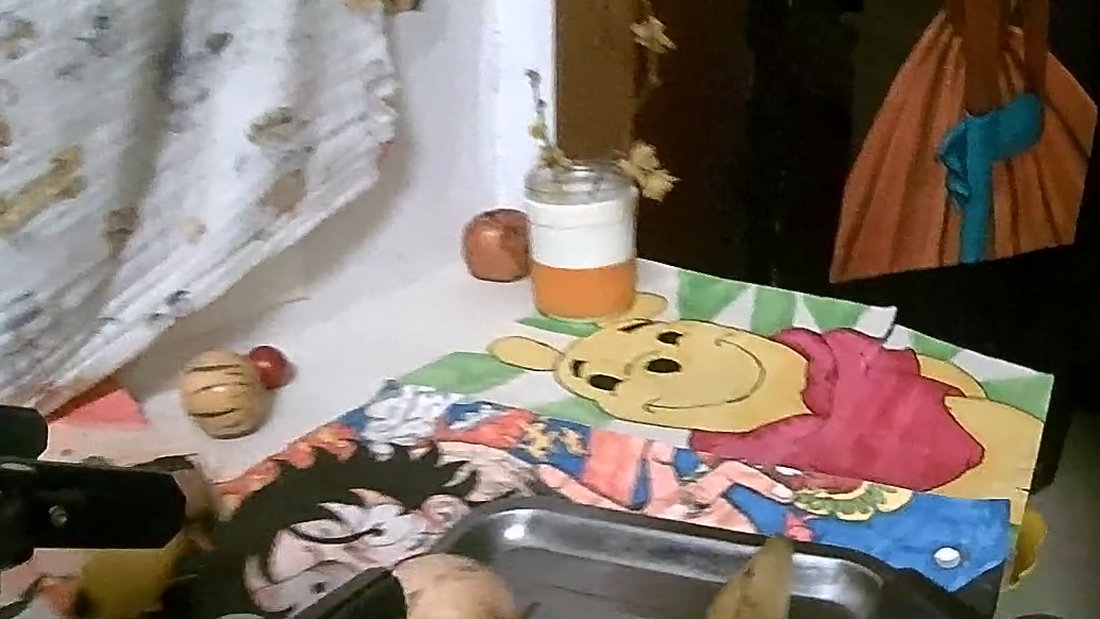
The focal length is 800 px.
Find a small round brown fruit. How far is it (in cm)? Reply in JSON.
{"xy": [494, 240], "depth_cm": 65.6}
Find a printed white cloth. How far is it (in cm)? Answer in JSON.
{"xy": [86, 53], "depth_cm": 34.5}
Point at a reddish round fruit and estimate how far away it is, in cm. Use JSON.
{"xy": [275, 370], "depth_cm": 49.4}
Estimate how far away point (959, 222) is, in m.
1.038
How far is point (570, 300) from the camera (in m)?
0.595
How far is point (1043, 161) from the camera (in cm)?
108.9
